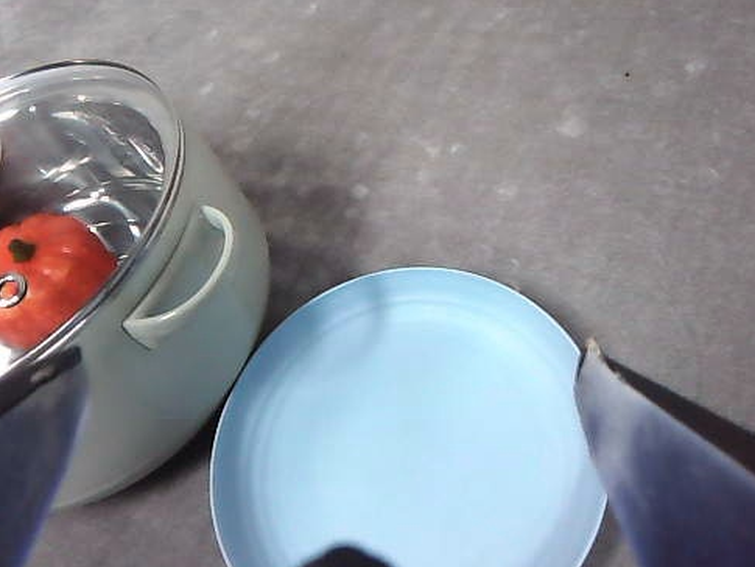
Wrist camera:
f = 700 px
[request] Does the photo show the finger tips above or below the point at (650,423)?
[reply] The finger tips appear above the point at (650,423) in the photo.
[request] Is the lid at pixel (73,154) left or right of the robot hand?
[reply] The lid at pixel (73,154)? left.
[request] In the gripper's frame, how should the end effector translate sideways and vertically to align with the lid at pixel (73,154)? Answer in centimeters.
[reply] The alignment correction needed for the lid at pixel (73,154) in the gripper frame is 17 centimeters to the left and 5 centimeters down.
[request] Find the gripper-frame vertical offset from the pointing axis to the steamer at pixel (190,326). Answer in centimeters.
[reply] The up/down offset of the steamer at pixel (190,326) from the tool axis, in gripper coordinates, is 10 centimeters down.
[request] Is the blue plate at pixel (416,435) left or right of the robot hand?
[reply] The blue plate at pixel (416,435)? right.
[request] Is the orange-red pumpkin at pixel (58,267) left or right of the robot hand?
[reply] The orange-red pumpkin at pixel (58,267)? left.
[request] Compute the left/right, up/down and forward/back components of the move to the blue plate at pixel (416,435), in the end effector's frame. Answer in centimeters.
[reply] The fingertips will meet the blue plate at pixel (416,435) after a gripper-frame move of 4 centimeters to the right, 16 centimeters down and 19 centimeters forward.
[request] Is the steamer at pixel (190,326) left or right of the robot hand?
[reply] The steamer at pixel (190,326)? left.
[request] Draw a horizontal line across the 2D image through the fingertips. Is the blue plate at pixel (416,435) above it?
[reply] No.
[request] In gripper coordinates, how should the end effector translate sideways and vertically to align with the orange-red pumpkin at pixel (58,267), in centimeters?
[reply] Go 15 centimeters to the left and 9 centimeters down.
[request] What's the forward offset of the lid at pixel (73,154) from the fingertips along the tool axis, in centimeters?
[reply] 34 centimeters along the approach axis.
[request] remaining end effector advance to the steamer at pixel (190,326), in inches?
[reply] 7 inches ahead.
